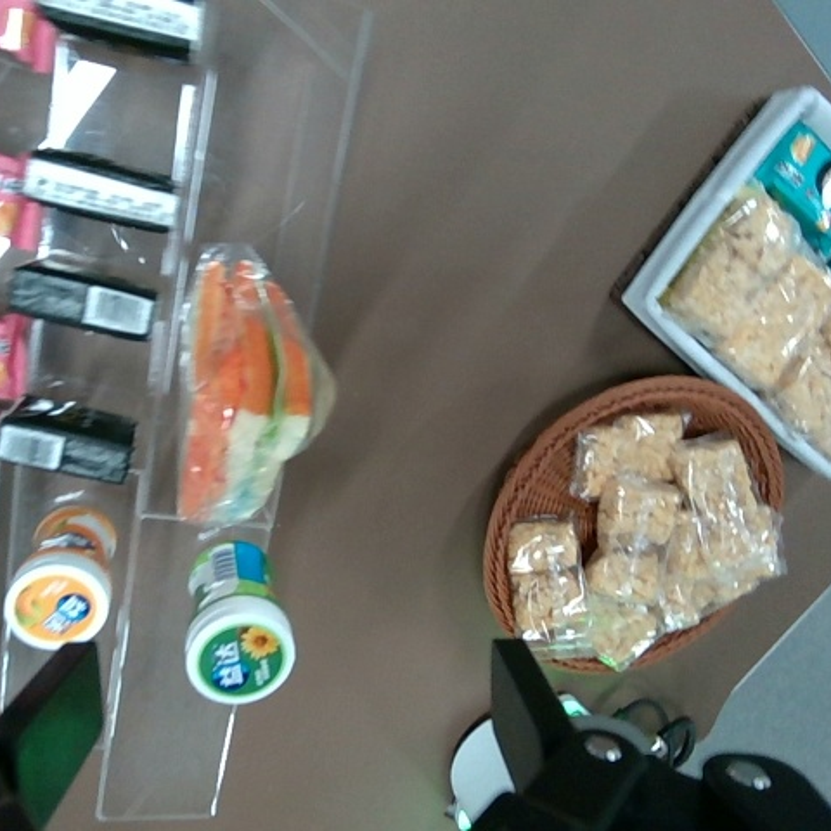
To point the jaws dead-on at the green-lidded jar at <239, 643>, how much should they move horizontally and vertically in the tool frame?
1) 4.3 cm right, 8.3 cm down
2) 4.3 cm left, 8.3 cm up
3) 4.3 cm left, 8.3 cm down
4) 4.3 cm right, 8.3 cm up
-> 3) 4.3 cm left, 8.3 cm down
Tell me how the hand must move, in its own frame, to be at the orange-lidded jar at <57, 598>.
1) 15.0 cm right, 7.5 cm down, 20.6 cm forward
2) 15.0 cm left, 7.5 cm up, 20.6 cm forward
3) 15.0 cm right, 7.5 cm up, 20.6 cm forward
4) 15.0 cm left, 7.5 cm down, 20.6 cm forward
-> 4) 15.0 cm left, 7.5 cm down, 20.6 cm forward
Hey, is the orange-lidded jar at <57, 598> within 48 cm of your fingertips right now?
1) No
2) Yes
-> 2) Yes
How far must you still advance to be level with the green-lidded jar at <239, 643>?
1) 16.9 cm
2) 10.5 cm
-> 1) 16.9 cm
